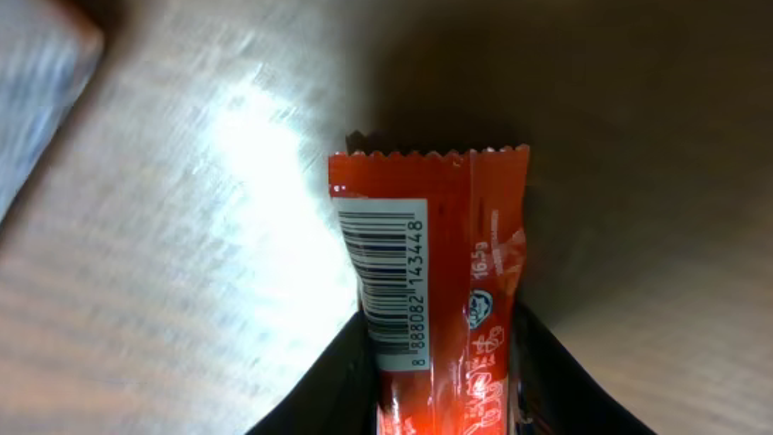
sideways and up-down gripper shift to the red packet: Left 0 cm and up 4 cm.
